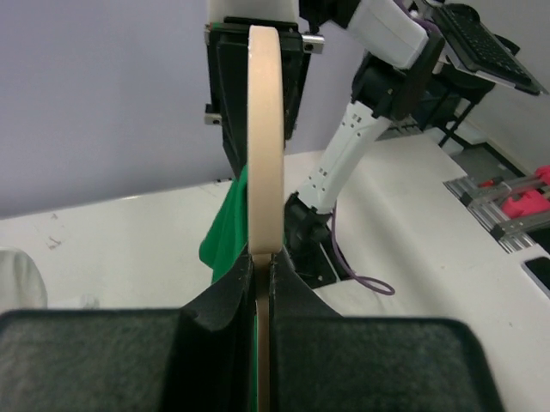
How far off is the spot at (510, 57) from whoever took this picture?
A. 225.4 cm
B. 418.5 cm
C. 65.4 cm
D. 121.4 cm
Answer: C
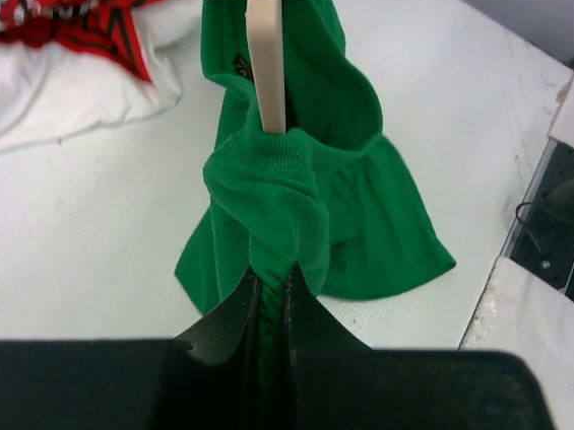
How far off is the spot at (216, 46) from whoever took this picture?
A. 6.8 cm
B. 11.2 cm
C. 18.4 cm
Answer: C
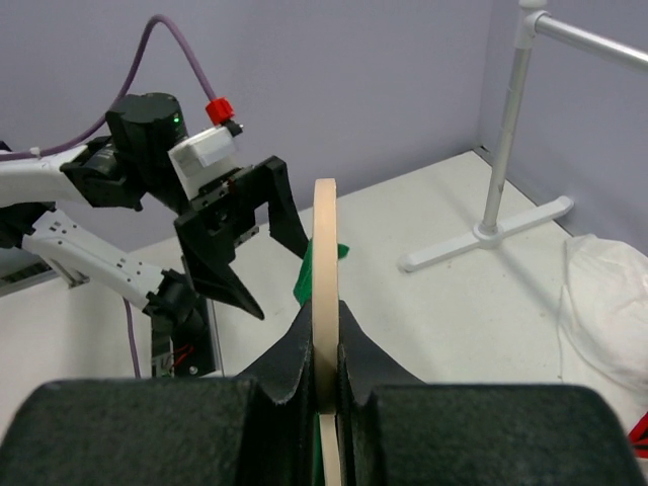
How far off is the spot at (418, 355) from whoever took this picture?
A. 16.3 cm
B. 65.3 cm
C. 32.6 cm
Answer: B
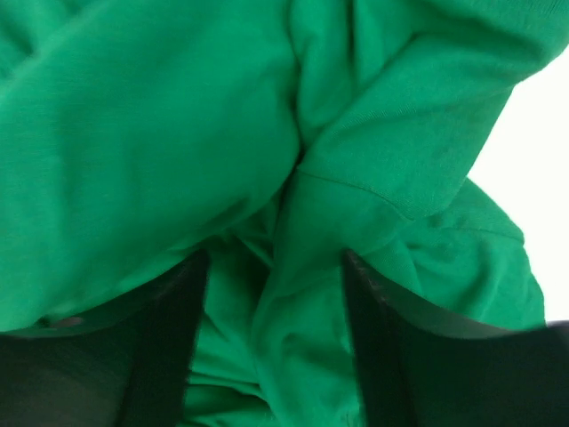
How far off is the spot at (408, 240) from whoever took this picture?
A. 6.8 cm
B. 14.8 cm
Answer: B
